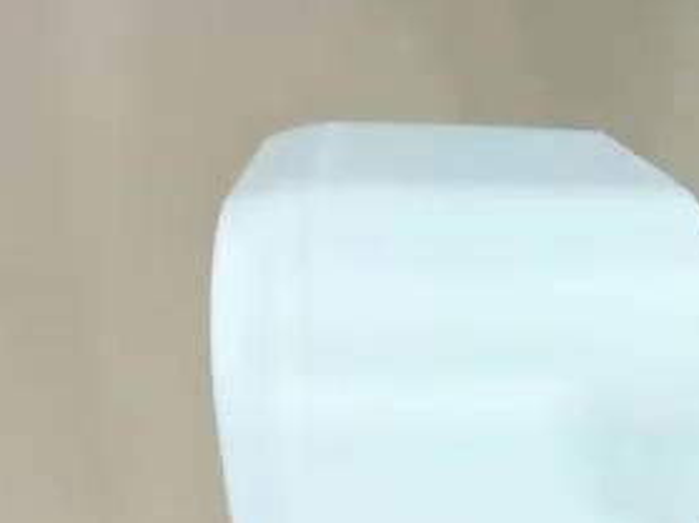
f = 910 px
1. the depth at pixel <279, 404>? Report lengths in inches. Leave out the unit.
3.0
2. What's the z-distance of pixel <512, 31> from the camera? Report lengths in inches. Leave out the unit.
10.5
3. how far pixel <279, 404> from pixel <617, 356>
Report lengths in inches. Leave out the unit.
1.2
4. Camera distance of pixel <392, 264>? Report lengths in inches. Leave out the unit.
3.1
5. How far from pixel <512, 31> is pixel <524, 464>? Report lengths in inches. Leave out the unit.
8.3
